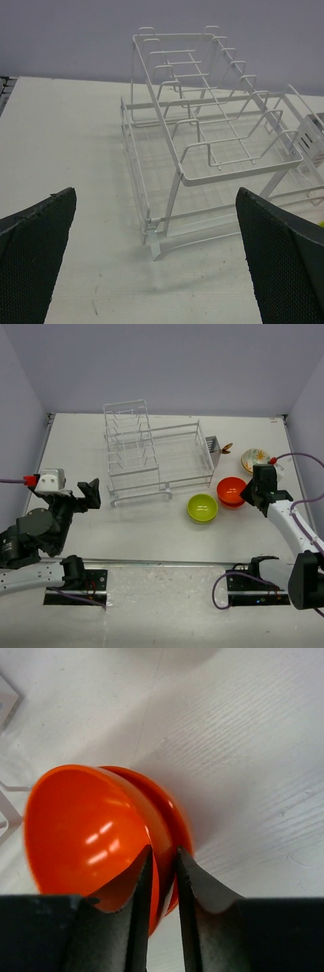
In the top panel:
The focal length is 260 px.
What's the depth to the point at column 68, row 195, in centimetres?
14.2 centimetres

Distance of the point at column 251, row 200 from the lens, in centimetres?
12.4 centimetres

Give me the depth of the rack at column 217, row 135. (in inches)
26.4 inches

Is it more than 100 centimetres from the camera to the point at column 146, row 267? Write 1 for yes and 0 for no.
0

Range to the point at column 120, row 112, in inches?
26.9 inches

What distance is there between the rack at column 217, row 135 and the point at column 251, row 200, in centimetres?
56.1 centimetres

